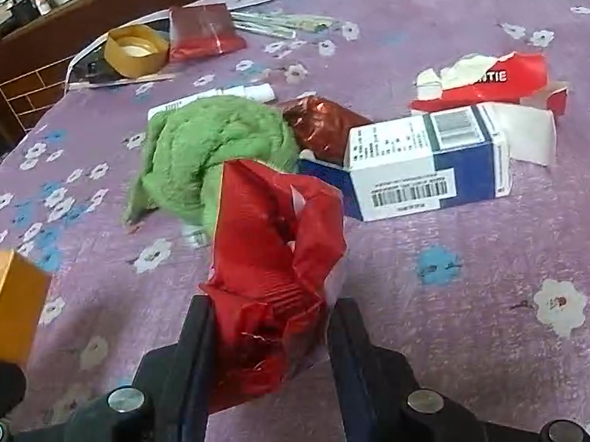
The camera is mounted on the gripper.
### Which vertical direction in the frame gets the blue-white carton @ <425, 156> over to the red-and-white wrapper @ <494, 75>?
Up

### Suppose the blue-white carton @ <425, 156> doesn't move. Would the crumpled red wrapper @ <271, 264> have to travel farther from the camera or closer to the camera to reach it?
Farther

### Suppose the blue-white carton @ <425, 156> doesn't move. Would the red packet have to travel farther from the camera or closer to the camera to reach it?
Closer

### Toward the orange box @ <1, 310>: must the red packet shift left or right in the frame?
Left

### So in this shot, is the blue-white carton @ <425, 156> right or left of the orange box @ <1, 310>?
Right

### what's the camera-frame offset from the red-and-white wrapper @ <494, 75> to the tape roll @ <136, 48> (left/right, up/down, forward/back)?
27 cm to the left, then 11 cm up, then 31 cm forward

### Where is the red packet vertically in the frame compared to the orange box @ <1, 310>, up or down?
Up

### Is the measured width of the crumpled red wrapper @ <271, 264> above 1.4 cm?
Yes

